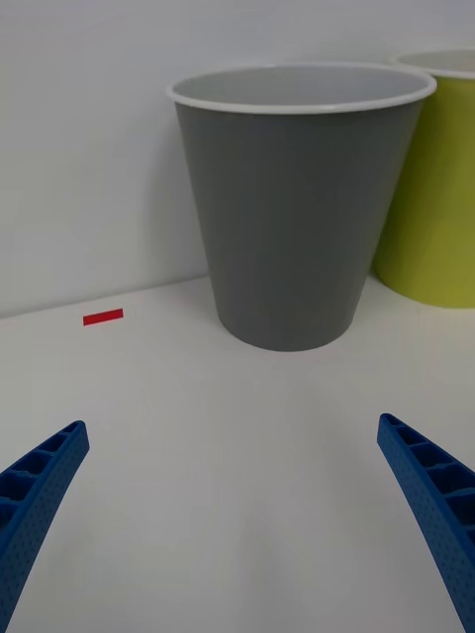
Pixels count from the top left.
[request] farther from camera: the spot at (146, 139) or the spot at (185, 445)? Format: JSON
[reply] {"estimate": "spot at (146, 139)"}
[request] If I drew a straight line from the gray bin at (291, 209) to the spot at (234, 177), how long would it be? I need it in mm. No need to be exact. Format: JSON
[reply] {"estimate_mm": 48}
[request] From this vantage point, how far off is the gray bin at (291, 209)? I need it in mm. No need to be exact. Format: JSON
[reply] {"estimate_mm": 291}
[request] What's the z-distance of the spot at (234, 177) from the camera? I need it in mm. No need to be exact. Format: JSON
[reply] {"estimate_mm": 286}
